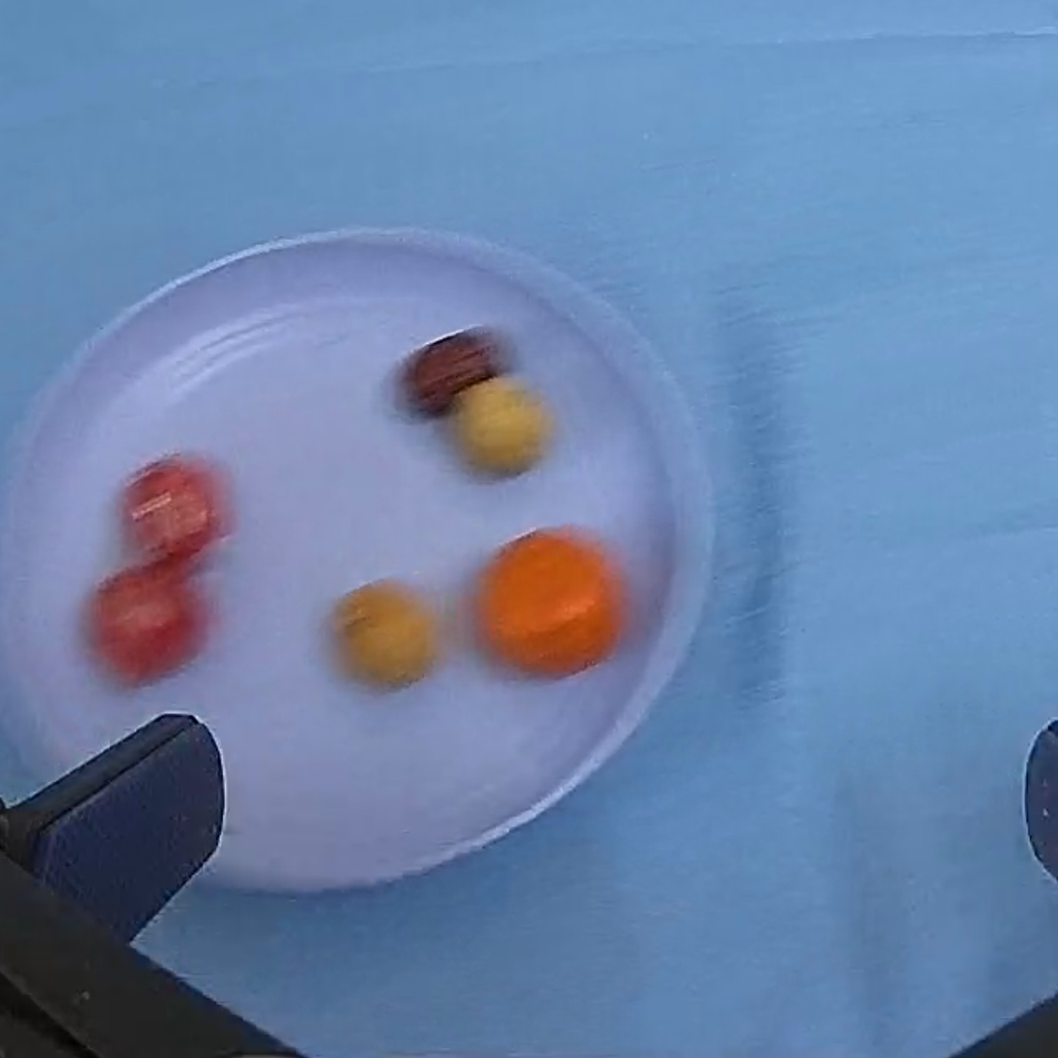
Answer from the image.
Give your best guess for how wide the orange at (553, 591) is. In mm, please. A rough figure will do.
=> I'd estimate 36 mm.
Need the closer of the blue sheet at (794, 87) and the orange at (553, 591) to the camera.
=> The orange is in front.
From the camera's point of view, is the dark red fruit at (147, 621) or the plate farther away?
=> I'd go with the plate.
